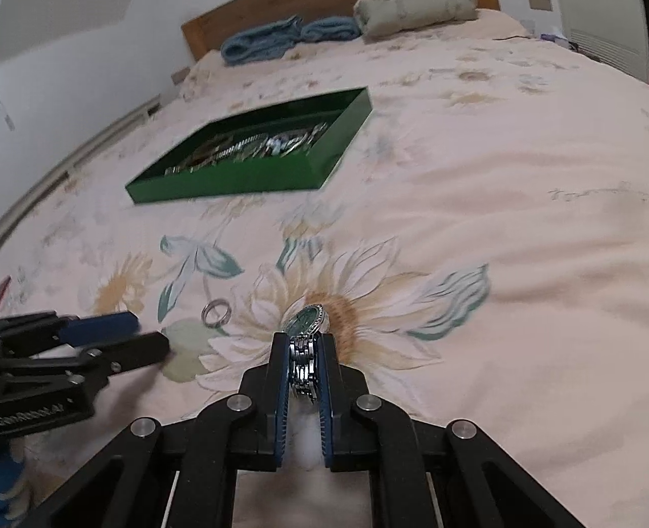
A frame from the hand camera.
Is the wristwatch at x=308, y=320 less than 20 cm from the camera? Yes
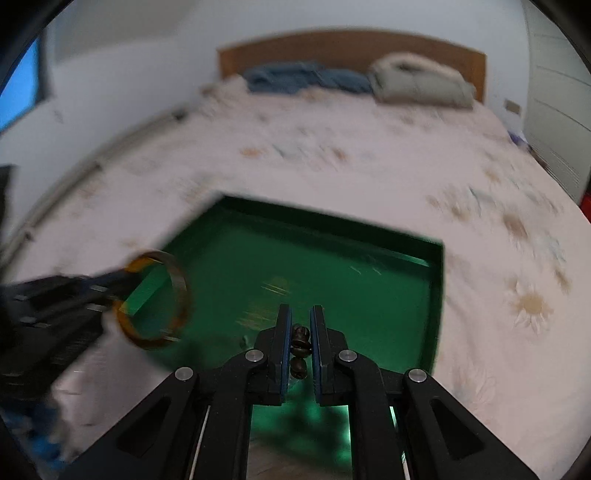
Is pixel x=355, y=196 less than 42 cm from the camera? Yes
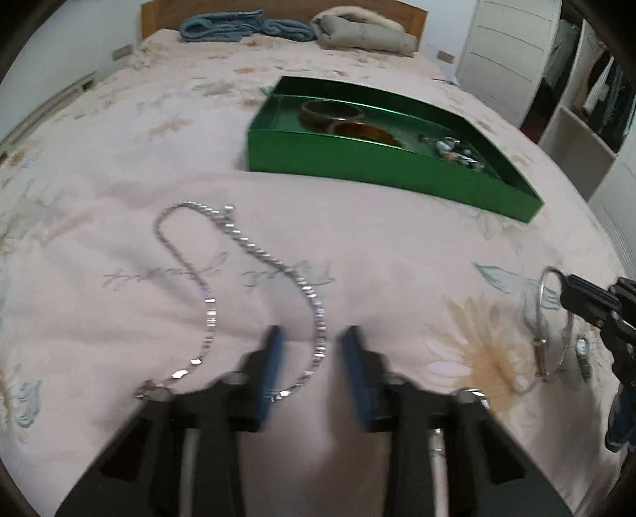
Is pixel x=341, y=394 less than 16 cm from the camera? Yes
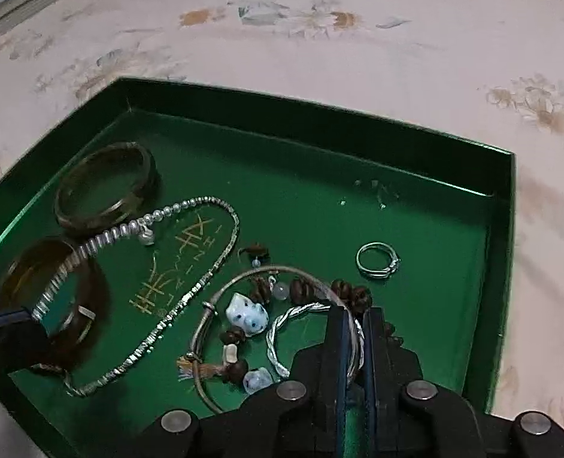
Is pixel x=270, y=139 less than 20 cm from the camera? No
